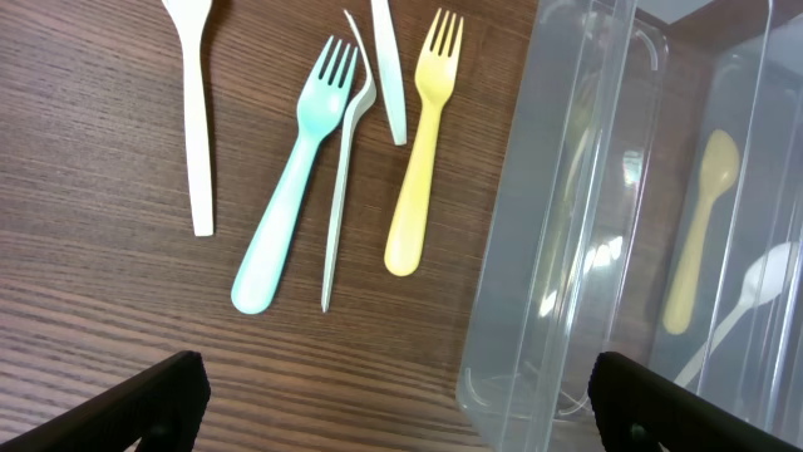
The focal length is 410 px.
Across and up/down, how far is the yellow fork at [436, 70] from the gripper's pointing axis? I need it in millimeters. Move 21mm right and 48mm up.
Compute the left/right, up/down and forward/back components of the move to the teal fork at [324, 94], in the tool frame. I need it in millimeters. It's 44mm left, 38mm up and 169mm forward.
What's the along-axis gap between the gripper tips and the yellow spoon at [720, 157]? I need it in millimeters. Approximately 230mm.
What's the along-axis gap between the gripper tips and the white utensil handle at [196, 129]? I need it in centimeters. Still 14.5cm.
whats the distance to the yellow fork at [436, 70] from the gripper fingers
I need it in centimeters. Something like 20.2cm.
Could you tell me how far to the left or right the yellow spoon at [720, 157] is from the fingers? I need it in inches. About 9.6in right, I think.
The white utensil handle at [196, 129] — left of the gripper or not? Yes
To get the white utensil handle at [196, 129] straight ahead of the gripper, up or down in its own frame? You'd move up.
